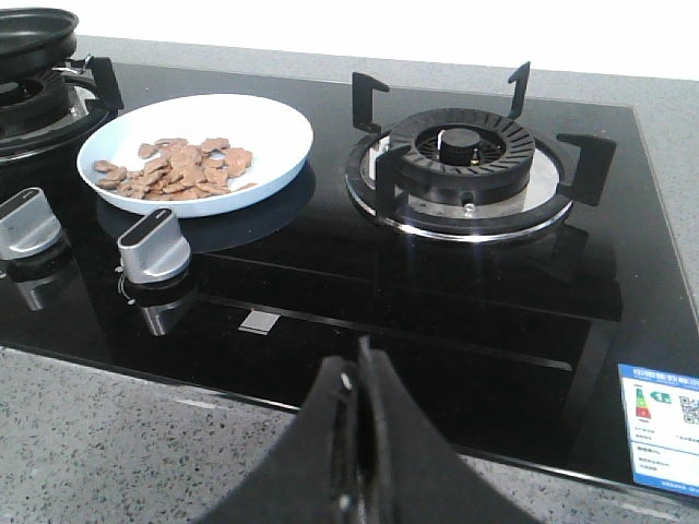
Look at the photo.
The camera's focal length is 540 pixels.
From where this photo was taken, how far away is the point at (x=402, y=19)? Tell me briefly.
In this image, the depth of the point at (x=402, y=19) is roughly 0.644 m.

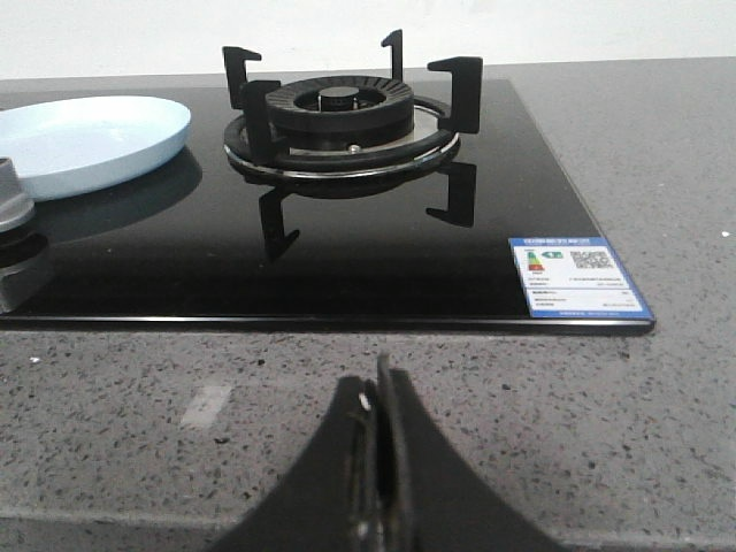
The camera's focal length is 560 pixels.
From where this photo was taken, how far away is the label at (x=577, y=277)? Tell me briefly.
In this image, the depth of the label at (x=577, y=277) is roughly 0.250 m.

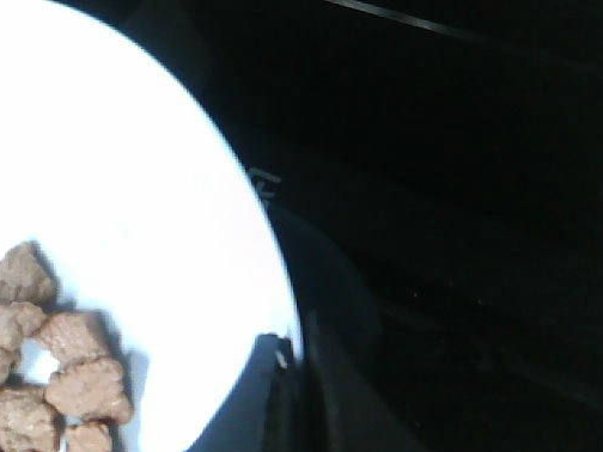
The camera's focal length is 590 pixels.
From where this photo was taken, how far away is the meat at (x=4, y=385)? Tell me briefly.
In this image, the depth of the meat at (x=4, y=385) is roughly 0.154 m.

